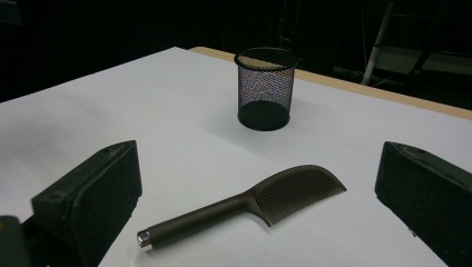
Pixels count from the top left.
<question>How wide does the hand have to open to take the cup, in mm? Roughly is fine.</question>
<answer>Roughly 74 millimeters.</answer>
